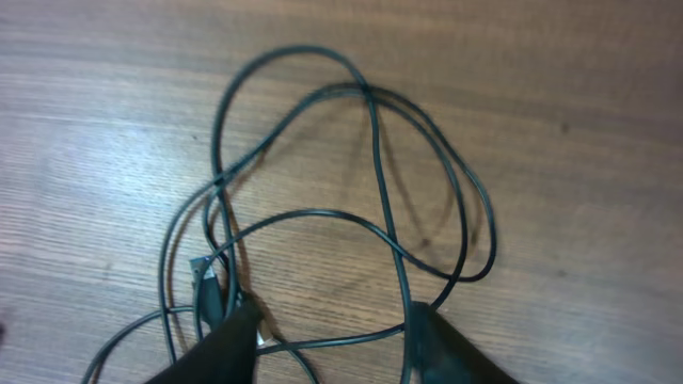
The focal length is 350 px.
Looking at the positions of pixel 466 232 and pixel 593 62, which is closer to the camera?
pixel 466 232

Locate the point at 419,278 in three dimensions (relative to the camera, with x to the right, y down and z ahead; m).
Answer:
(0.050, 0.054, 0.213)

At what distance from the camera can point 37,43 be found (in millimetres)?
257

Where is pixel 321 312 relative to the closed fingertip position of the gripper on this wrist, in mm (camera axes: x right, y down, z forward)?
(-10, 39, 116)

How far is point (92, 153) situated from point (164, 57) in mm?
85

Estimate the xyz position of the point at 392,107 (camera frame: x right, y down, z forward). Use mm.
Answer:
(37, -57, 236)

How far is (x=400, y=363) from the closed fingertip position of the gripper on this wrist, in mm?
133

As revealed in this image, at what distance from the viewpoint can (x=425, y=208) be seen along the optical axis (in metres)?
0.22

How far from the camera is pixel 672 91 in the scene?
0.757 feet

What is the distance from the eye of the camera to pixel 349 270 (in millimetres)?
215

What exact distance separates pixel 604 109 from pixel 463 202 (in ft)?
0.38

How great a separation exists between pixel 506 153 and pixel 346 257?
0.410 ft

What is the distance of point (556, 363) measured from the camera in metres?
0.20

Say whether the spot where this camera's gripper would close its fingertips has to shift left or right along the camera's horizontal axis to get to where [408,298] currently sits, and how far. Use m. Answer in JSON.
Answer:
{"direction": "right", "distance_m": 0.043}

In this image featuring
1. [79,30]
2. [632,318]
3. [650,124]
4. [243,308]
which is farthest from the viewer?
[79,30]

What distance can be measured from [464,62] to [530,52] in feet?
0.15

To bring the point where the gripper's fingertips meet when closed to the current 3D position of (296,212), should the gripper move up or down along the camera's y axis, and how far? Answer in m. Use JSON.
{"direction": "up", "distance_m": 0.021}

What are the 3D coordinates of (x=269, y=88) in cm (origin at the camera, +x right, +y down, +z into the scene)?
(-4.8, -7.2, 24.2)

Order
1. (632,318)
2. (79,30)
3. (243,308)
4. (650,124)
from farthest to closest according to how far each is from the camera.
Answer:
(79,30) → (650,124) → (632,318) → (243,308)

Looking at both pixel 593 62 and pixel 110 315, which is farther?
pixel 593 62

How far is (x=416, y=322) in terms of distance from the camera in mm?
86

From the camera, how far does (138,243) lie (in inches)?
8.80

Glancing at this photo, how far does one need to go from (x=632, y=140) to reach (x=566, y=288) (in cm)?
10.9

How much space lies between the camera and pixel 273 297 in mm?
213

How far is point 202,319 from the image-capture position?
0.693 feet

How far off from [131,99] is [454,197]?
23.3 centimetres
